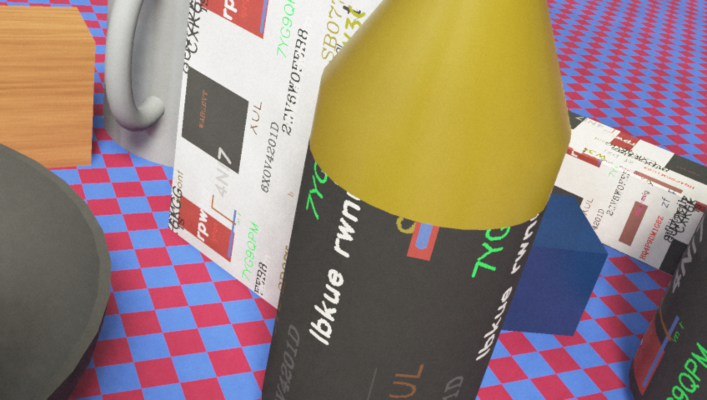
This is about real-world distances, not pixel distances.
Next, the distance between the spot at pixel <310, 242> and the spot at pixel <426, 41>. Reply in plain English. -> The spot at pixel <426, 41> lies at a distance from the spot at pixel <310, 242> of about 5.8 cm.
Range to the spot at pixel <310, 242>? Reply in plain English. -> From the look of it, the spot at pixel <310, 242> is 20.6 cm from the camera.
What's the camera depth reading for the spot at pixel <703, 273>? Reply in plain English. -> From the viewpoint of this photo, the spot at pixel <703, 273> is 26.5 cm away.
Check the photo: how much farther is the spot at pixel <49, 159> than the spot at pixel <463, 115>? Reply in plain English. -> From the camera, the spot at pixel <49, 159> is more distant than the spot at pixel <463, 115> by 18.1 cm.
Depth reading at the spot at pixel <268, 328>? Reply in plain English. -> The estimated depth of the spot at pixel <268, 328> from the camera is 30.0 cm.
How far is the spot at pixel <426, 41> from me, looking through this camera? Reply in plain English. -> The image puts the spot at pixel <426, 41> at a depth of 17.7 cm.
